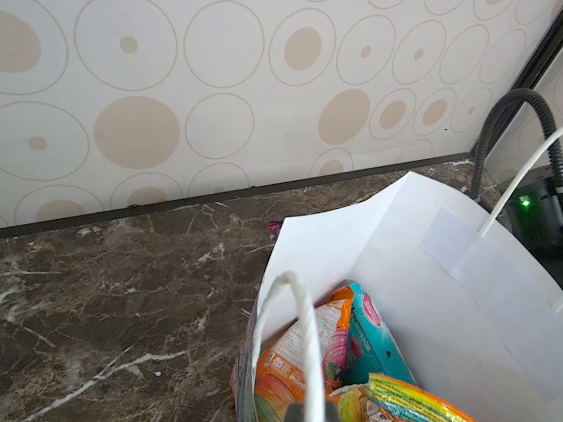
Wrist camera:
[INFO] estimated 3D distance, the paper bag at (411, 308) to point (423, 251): 0.055m
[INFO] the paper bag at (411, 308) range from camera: 0.297m
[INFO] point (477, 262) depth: 0.242m
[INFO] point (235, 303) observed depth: 0.460m
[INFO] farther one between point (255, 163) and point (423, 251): point (255, 163)
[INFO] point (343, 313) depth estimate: 0.310m
